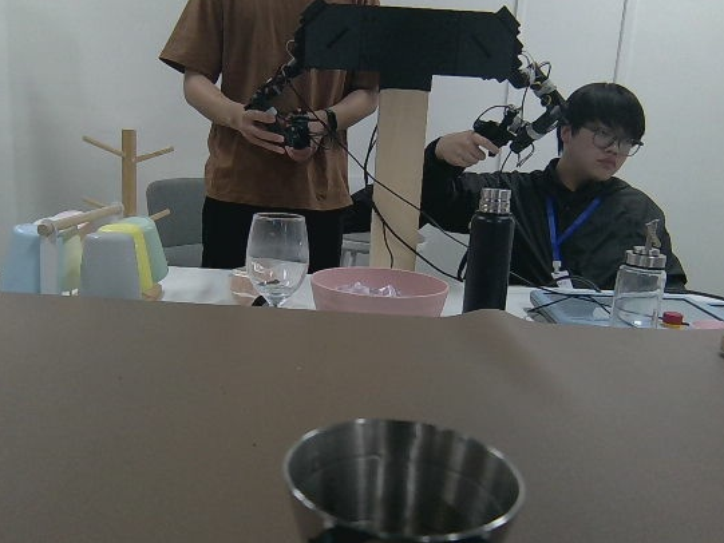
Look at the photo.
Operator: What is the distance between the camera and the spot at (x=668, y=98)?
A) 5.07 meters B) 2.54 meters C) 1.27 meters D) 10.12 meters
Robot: B) 2.54 meters
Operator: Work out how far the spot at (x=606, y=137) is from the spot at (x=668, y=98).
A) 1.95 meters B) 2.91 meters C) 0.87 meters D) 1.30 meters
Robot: D) 1.30 meters
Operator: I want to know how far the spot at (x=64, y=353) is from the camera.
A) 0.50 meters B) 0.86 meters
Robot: A) 0.50 meters
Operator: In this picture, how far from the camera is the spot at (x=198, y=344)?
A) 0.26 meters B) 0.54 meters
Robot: B) 0.54 meters
